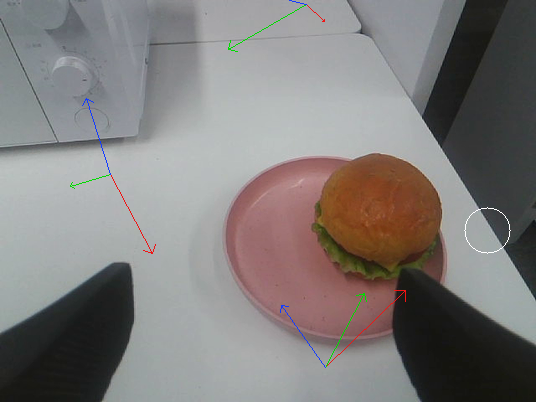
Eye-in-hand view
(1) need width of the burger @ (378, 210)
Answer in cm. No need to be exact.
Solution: 10
